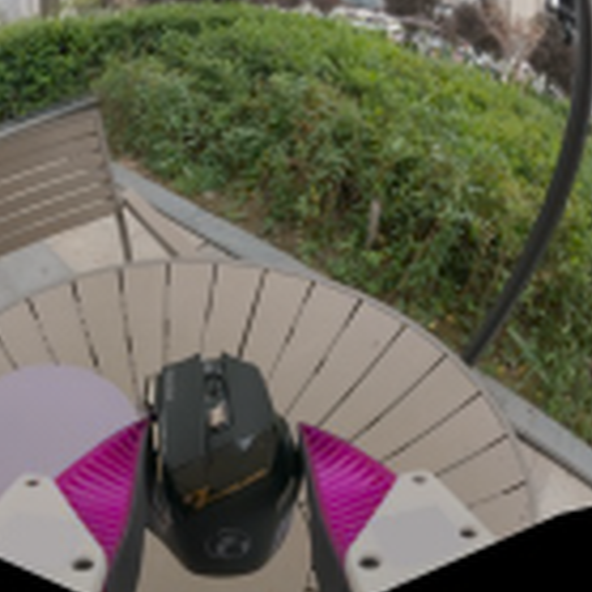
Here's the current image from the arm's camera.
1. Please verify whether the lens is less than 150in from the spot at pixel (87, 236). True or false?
True.
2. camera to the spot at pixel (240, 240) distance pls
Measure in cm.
Roughly 181.4cm.
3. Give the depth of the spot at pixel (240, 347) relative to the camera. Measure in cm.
Roughly 44.7cm.
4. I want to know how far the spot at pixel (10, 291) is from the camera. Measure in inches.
Roughly 53.9in.
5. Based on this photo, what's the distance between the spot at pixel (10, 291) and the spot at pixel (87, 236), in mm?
Roughly 525mm.
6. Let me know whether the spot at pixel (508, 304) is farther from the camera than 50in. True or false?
False.
